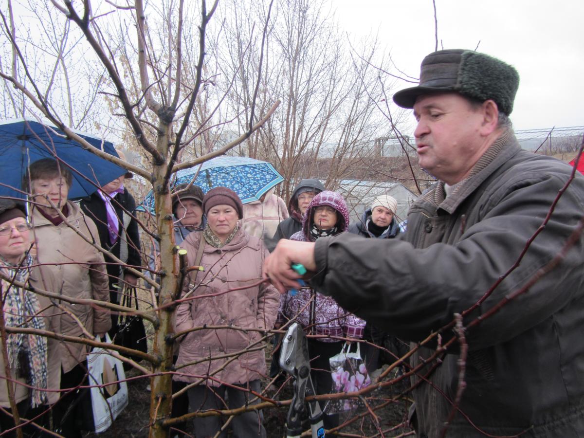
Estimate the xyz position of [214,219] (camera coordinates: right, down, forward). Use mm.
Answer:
(-568, 5, 2752)

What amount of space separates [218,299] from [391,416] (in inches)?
88.9

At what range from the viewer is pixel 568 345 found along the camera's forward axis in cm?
105

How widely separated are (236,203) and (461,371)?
2242mm

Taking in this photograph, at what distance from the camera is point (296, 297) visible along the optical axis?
10.0ft

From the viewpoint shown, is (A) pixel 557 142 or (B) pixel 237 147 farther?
(A) pixel 557 142

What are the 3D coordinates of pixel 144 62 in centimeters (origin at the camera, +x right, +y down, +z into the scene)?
(-59, -62, 149)

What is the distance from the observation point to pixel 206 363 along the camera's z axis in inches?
99.5

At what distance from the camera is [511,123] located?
4.34 ft

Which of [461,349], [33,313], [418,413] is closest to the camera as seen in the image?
[461,349]

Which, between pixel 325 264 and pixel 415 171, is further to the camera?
pixel 415 171

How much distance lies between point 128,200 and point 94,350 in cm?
161

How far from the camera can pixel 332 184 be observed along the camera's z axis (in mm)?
7832

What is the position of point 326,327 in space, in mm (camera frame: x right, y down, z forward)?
(262, 831, 2855)

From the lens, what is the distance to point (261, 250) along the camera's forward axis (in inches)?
102

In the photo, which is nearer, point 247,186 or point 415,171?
point 247,186

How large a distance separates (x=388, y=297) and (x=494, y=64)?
868 millimetres

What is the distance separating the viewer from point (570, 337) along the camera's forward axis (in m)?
1.06

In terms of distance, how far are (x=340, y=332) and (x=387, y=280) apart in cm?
218

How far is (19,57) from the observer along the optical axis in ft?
3.95

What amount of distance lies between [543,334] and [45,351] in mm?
2617

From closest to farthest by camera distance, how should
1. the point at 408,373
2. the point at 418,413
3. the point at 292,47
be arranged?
1. the point at 408,373
2. the point at 418,413
3. the point at 292,47

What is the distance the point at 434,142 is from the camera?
4.17ft
